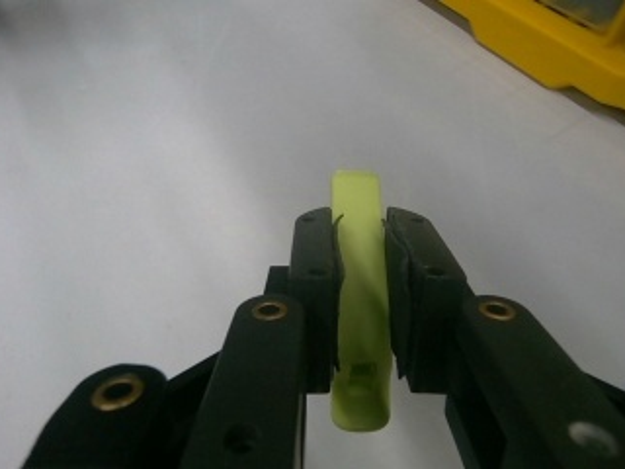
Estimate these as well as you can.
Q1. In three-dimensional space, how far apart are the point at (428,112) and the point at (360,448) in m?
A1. 0.147 m

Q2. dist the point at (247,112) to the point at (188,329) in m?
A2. 0.109 m

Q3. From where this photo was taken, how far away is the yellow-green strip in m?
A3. 0.090 m

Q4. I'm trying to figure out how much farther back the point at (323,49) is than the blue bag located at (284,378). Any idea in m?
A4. not in view

